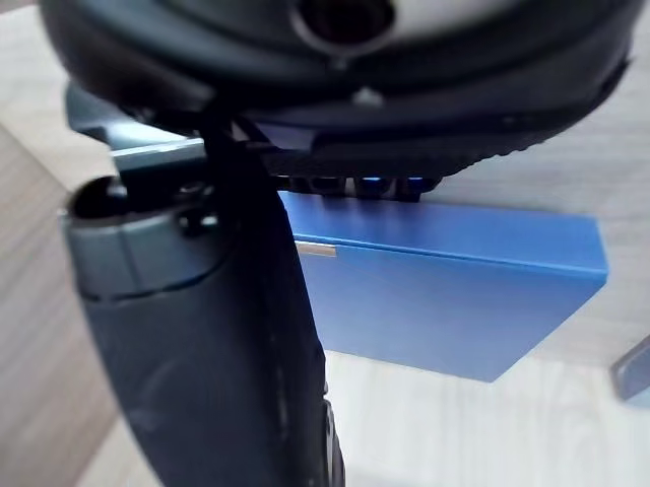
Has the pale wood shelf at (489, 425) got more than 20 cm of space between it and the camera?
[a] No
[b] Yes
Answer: b
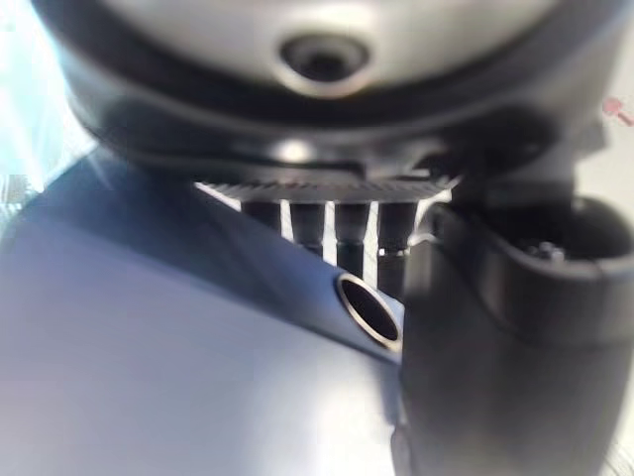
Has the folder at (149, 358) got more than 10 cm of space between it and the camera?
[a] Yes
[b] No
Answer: b
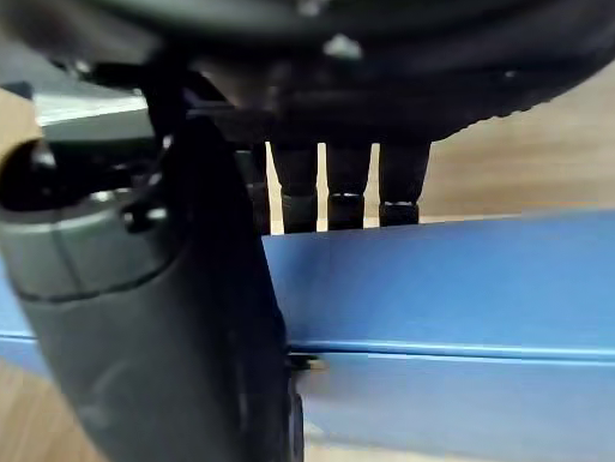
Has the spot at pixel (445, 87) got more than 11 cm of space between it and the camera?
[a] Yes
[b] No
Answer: b
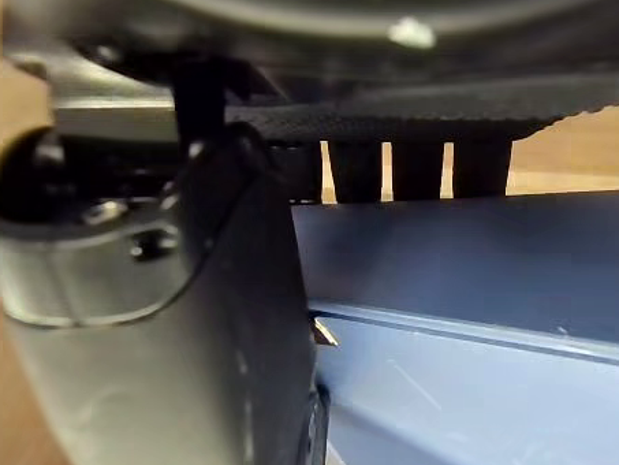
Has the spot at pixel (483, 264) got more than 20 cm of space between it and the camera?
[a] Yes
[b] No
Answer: b
